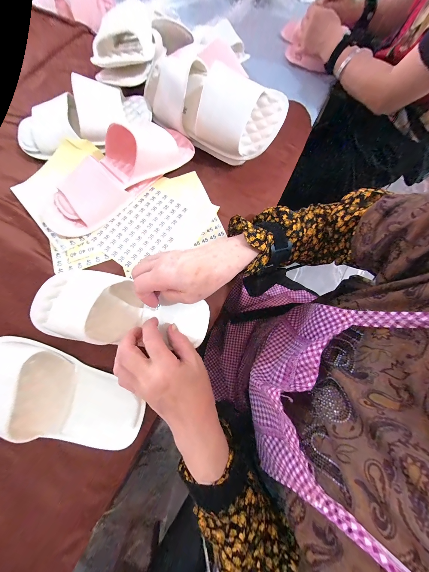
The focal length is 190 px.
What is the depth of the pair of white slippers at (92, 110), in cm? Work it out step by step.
Edge pixels: (28, 155), (141, 96)
True size ≈ 21.7 cm
Size in the image = √((141 - 28)² + (155 - 96)²) = 127 px
Depth = focal length × true size / size in the image = 190 × 21.7 / 127 = 32.5 cm
